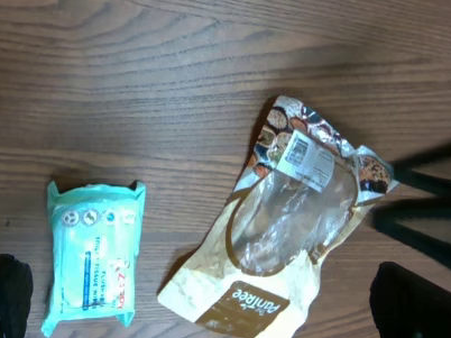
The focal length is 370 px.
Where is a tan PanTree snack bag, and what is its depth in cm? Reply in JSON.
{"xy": [242, 289], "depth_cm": 33.0}
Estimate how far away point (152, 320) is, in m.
0.342
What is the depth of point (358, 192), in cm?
35.6
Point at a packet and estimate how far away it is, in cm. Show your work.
Location: (95, 212)
Endpoints: (91, 316), (96, 185)
Span in pixels = sqrt((96 - 91)^2 + (316 - 185)^2) = 131 px
True span: about 10.7 cm
Distance from the camera = focal length * true span / span in pixels = 370 * 10.7 / 131 = 30.2 cm
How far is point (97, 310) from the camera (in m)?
0.297
